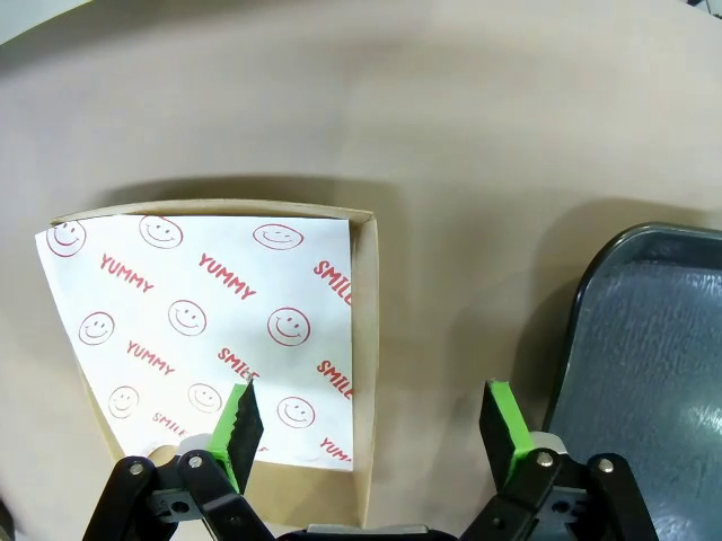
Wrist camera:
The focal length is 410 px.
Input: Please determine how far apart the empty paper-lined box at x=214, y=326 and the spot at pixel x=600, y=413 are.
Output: Roughly 6.9 inches.
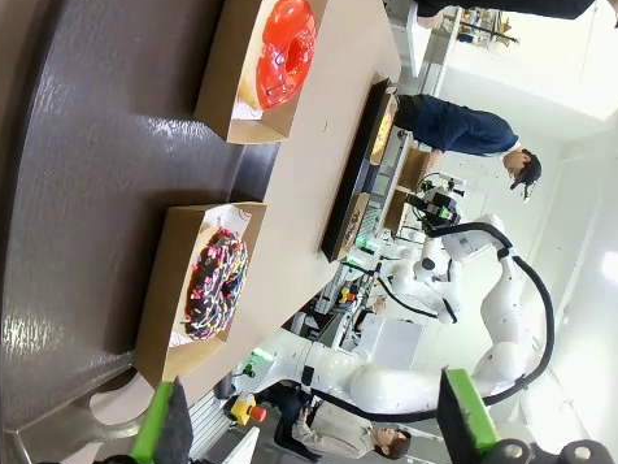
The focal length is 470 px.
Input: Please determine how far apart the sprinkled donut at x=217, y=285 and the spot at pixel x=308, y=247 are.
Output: Roughly 19.5 inches.
